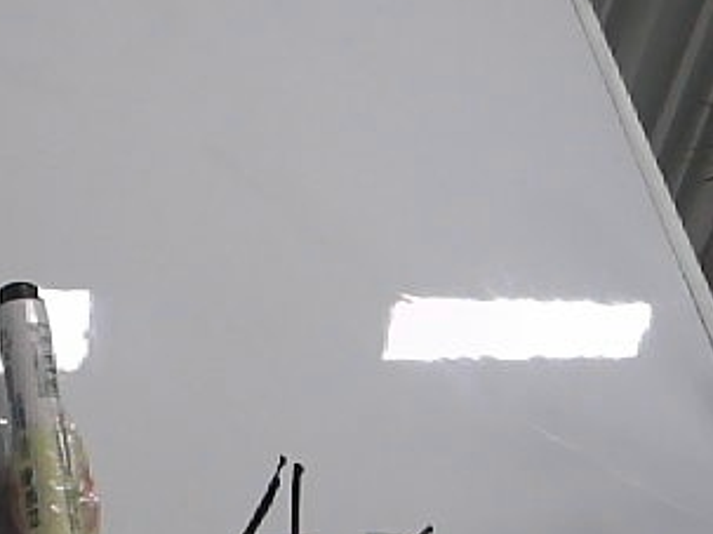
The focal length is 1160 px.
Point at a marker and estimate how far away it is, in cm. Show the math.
Pixel: (52, 490)
Opposite edges: (14, 503), (91, 482)
Size in pixels = √((91 − 14)² + (503 − 482)²) = 80 px
True size ≈ 2.4 cm
Distance from the camera = focal length × true size ÷ size in pixels = 1160 × 2.4 ÷ 80 = 34.8 cm
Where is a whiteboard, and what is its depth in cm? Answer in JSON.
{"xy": [236, 67], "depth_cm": 51.8}
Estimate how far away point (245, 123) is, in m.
0.506
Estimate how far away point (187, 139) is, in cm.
47.9
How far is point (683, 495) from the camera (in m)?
0.600
